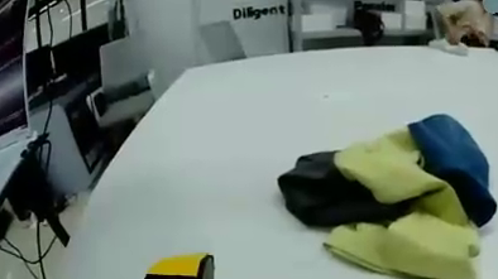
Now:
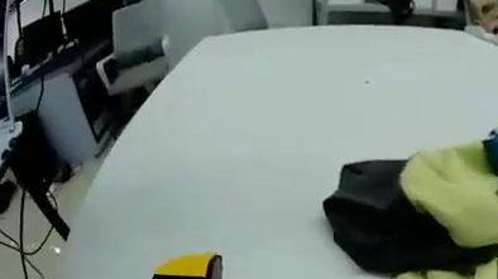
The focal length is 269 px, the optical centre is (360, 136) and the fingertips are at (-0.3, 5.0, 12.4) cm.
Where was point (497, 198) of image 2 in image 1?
[417, 166]
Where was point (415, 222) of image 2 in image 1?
[347, 189]
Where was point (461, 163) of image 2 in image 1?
[390, 143]
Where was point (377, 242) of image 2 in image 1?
[317, 203]
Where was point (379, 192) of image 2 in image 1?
[319, 167]
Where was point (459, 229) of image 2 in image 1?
[381, 190]
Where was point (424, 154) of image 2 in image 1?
[360, 141]
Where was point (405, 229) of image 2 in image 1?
[339, 193]
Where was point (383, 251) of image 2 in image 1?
[322, 210]
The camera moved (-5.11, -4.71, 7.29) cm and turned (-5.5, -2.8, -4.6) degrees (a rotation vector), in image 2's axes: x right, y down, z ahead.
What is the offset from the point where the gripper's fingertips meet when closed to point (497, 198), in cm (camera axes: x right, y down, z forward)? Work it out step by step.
In image 1: (417, 166)
Lens distortion: too large to triangulate
Depth ~ 21.2 cm
Right of the camera ~ 12.2 cm
Down from the camera ~ 5.6 cm
From the fingertips = (right, down, depth) - fingertips = (12.2, 5.6, 21.2) - (-0.3, 5.0, 12.4) = (12.5, 0.6, 8.8) cm
Between the fingers? no
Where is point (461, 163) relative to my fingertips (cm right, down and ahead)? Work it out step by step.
In image 1: (390, 143)
Lens distortion: too large to triangulate
Depth ~ 27.4 cm
Right of the camera ~ 11.0 cm
Down from the camera ~ 2.9 cm
From the fingertips = (right, down, depth) - fingertips = (11.0, 2.9, 27.4) - (-0.3, 5.0, 12.4) = (11.3, -2.1, 15.0) cm
Between the fingers? no
